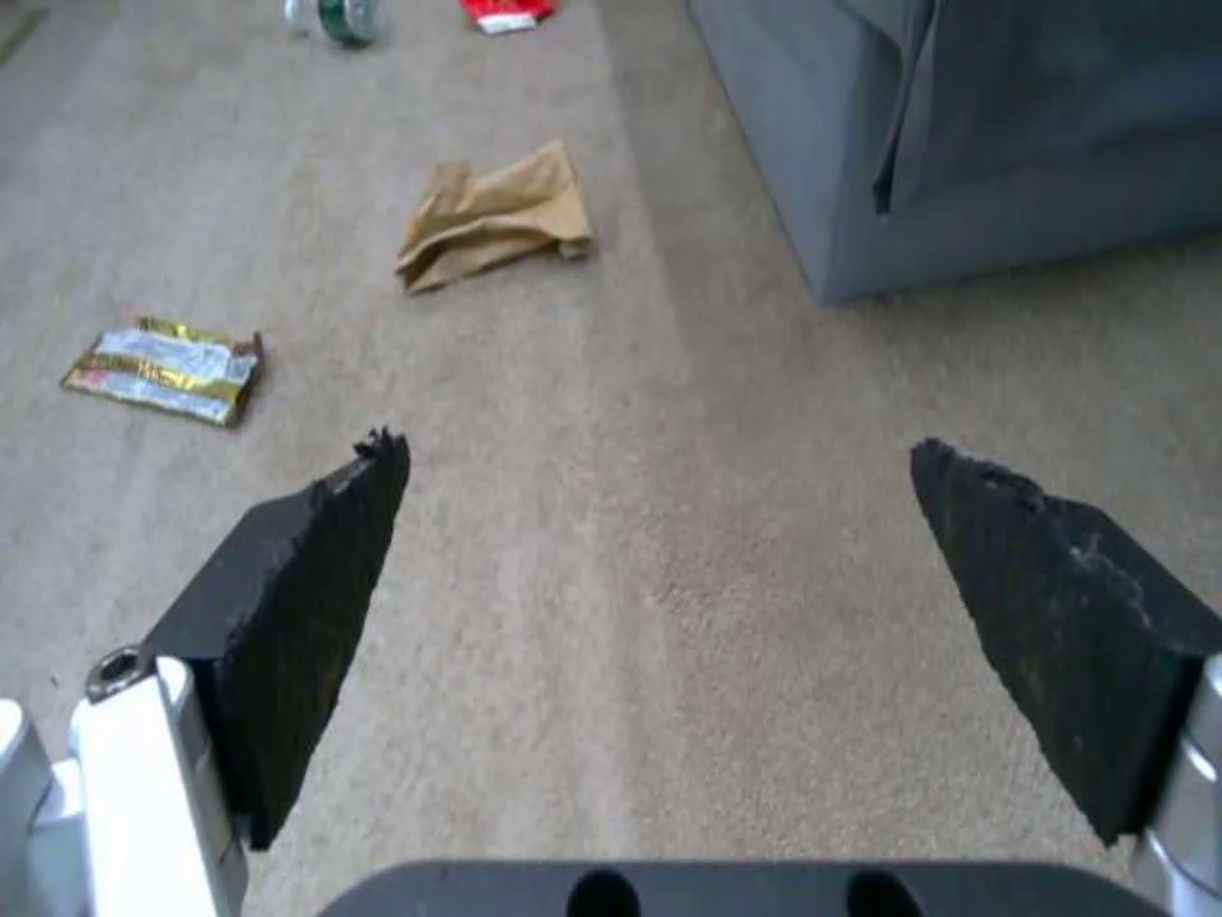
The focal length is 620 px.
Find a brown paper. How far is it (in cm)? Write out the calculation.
Pixel: (472, 224)
Edges: (406, 233), (580, 195)
Apparent size = sqrt((580 - 406)^2 + (233 - 195)^2) = 178 px
Physical size: about 16.0 cm
Depth = focal length * physical size / apparent size = 620 * 16.0 / 178 = 55.7 cm
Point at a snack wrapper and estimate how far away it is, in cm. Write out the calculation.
Pixel: (172, 367)
Edges: (154, 406), (174, 323)
Apparent size = sqrt((174 - 154)^2 + (406 - 323)^2) = 85 px
Physical size: about 7.7 cm
Depth = focal length * physical size / apparent size = 620 * 7.7 / 85 = 56.2 cm
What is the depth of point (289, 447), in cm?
50.0
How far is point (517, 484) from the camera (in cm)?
45.9
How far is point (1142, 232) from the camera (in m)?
0.507
